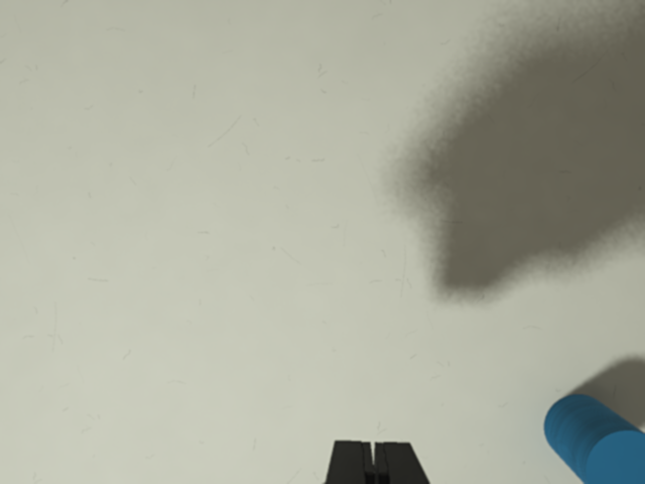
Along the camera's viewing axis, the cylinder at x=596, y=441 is 0.20 metres out.
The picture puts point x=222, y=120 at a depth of 0.24 metres.
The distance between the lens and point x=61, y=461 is 0.25 metres.
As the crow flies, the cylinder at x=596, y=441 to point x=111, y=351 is 0.21 metres.
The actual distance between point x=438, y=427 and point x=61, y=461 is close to 0.18 metres.
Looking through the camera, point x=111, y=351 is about 0.25 metres away.
